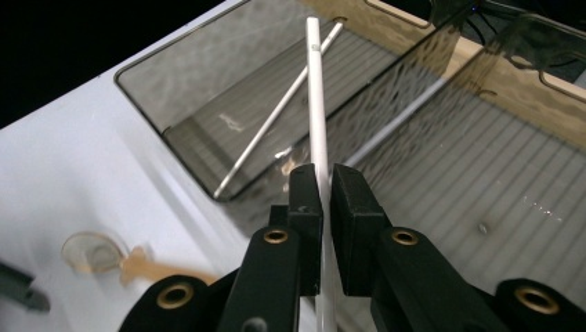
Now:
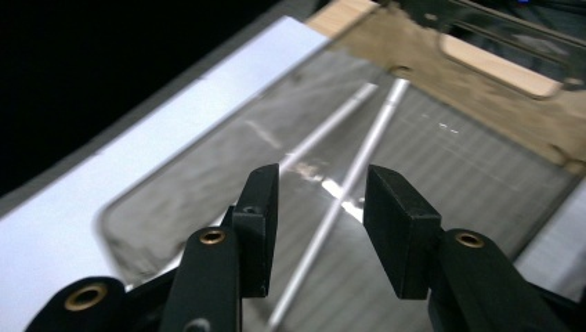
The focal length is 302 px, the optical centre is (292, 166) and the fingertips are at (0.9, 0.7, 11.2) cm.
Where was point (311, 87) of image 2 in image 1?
[269, 17]
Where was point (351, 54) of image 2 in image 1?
[300, 2]
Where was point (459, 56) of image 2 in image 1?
[375, 1]
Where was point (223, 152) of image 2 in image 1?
[203, 53]
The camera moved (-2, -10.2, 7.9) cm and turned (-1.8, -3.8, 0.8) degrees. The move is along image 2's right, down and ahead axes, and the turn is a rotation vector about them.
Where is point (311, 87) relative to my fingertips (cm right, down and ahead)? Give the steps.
Match in image 1: (269, 17)
Lens distortion: small
Corrected for the turn = (269, 17) rotated by (1.8, 3.8, -0.8) degrees = (287, 6)
Shift in y = 6 - 87 = -81 px
Pixels from centre = 6 - 166 = -160 px
Depth = (focal length * move down - pixels from centre * move ahead) / shift = (302 * (-10.2) - (-160) * 7.9) / (-81) = (-3080.4 - (-1264)) / (-81) = -1816.4 / (-81) = 22.4 cm
Right of the camera = (x - centre x) * depth / focal length = (311 - 292) * 22.4 / 302 = 1.4 cm
Down from the camera = (y - centre y) * depth / focal length = (87 - 166) * 22.4 / 302 = -5.9 cm
From the fingertips = (right, down, depth) - fingertips = (1.4, -5.9, 22.4) - (0.9, 0.7, 11.2) = (0.5, -6.6, 11.2) cm
If I closed now, would that point be between the fingertips? no
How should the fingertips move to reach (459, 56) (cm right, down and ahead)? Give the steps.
Match in image 1: (375, 1)
Lens distortion: small
Corrected for the turn = (375, 1) rotated by (1.8, 3.8, -0.8) degrees = (396, -17)
Shift in y = -17 - 56 = -73 px
Pixels from centre = -17 - 166 = -183 px
Depth = (focal length * move down - pixels from centre * move ahead) / shift = (302 * (-10.2) - (-183) * 7.9) / (-73) = (-3080.4 - (-1445.7)) / (-73) = -1634.7 / (-73) = 22.4 cm
Right of the camera: about 12.6 cm
Down from the camera: about -8.2 cm
From the fingertips = (right, down, depth) - fingertips = (12.6, -8.2, 22.4) - (0.9, 0.7, 11.2) = (11.7, -8.9, 11.2) cm
If I closed now, would that point be between the fingertips? no
